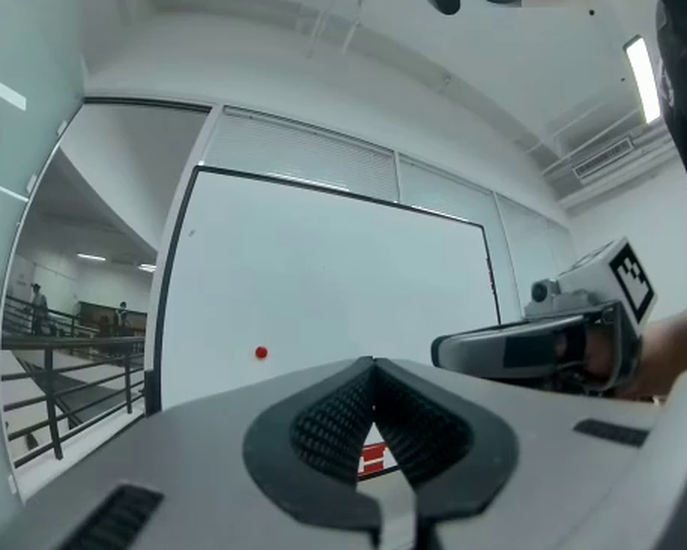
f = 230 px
Input: Determine the additional camera distance of the big whiteboard located at (341, 268) over the small round red magnet located at (260, 353).
Output: That's about 12.1 centimetres.
Input: So how far away from us is the spot at pixel (540, 93) in this picture?
Output: It's about 137.9 centimetres away.
Input: How far off is the spot at pixel (408, 266) from whoever took this picture?
Output: That's 77.5 centimetres.
Input: Along the viewing direction, how far away is the spot at pixel (418, 352)?
Output: About 72.4 centimetres from the camera.
Input: What's the depth to the spot at pixel (424, 424)?
Output: Maybe 7.3 centimetres.
Input: which one is more distant the spot at pixel (475, 129) or the spot at pixel (396, 251)
Output: That's the spot at pixel (475, 129).
